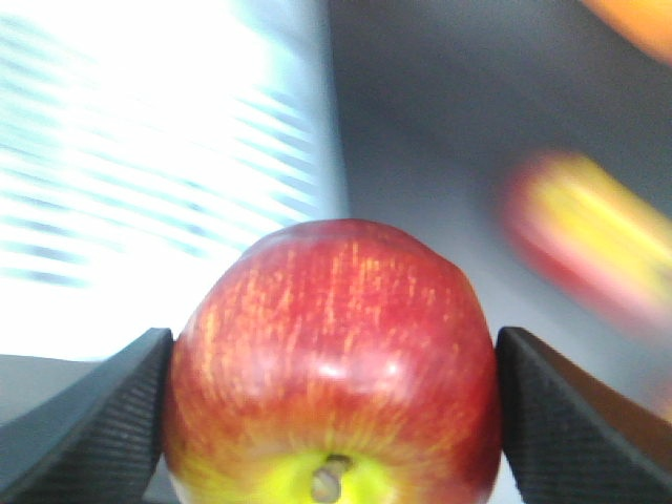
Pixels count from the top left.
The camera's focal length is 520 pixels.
Question: Can you measure the held apple at column 331, row 347 to the basket at column 158, row 156, in cm?
Answer: 25.8 cm

Question: The basket at column 158, row 156 closer than the held apple at column 331, row 347?
Answer: No

Question: Depth estimate for the point at column 484, row 93, please. Use cm.
Answer: 40.4 cm

Question: closest to cam between the point at column 187, row 375 and the point at column 491, row 24?
Answer: The point at column 187, row 375

Question: Depth of the point at column 439, row 329 from the viewer, in cm?
Answer: 10.6 cm

Question: distance camera the point at column 459, row 78
Use cm.
Answer: 40.1 cm

